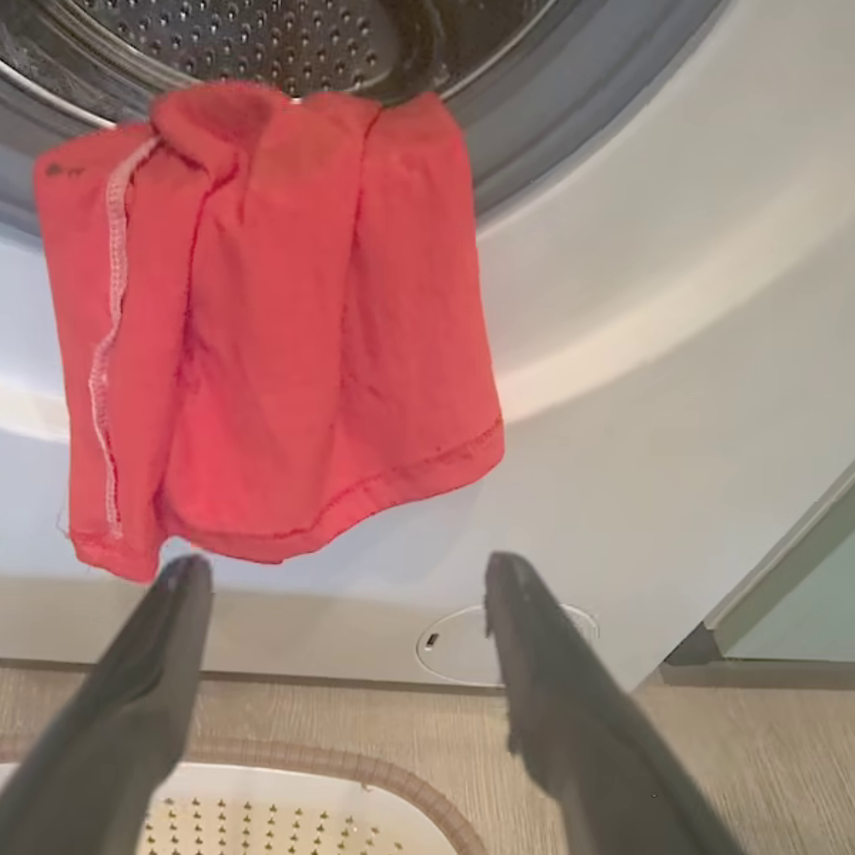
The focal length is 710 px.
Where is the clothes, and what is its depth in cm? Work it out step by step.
Position in the image: (274, 328)
Opposite edges: (234, 82), (296, 556)
Size in the image = sqrt((296 - 234)**2 + (556 - 82)**2) = 478 px
True size ~ 17.8 cm
Depth = focal length * true size / size in the image = 710 * 17.8 / 478 = 26.4 cm
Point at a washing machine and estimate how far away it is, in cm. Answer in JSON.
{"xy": [743, 358], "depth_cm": 26.7}
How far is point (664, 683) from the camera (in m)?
0.542
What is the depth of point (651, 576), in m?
0.379
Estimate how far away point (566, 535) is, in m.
0.349
